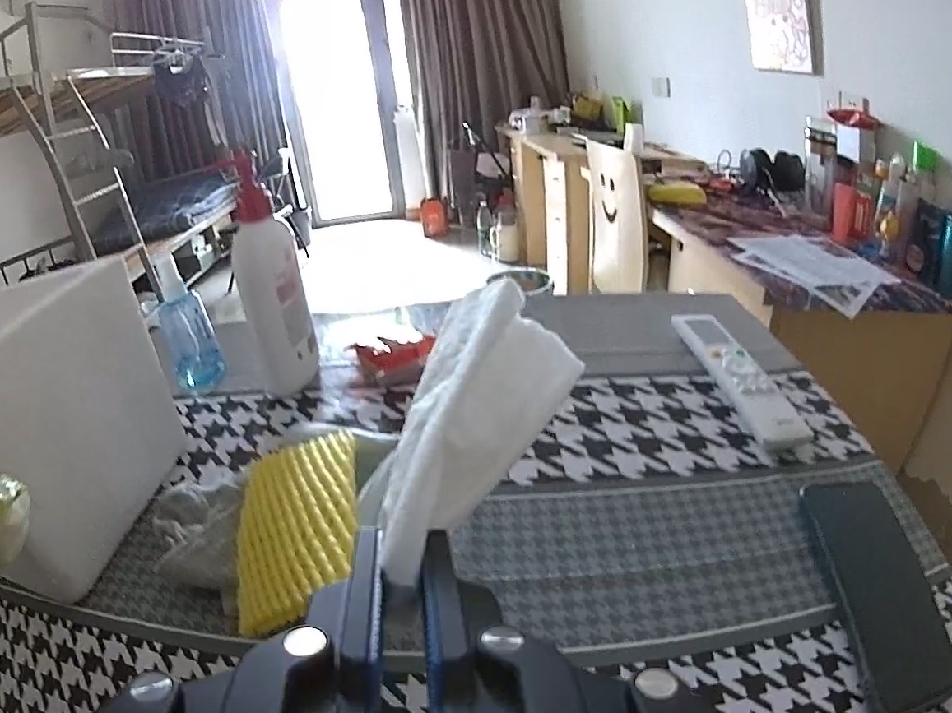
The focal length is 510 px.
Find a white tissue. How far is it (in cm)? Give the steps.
Position in the image: (498, 375)
Endpoints: (412, 401), (505, 475)
Span in the image = sqrt((505 - 412)**2 + (475 - 401)**2) = 119 px
Actual span ~ 3.3 cm
Depth = focal length * actual span / span in the image = 510 * 3.3 / 119 = 14.1 cm
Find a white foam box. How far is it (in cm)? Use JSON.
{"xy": [45, 386], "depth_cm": 23.4}
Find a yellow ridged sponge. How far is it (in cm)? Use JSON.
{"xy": [297, 516], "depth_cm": 23.6}
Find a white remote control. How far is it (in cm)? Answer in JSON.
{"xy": [763, 408], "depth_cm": 29.8}
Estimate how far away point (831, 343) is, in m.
0.49
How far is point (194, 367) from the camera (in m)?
0.45
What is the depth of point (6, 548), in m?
0.14
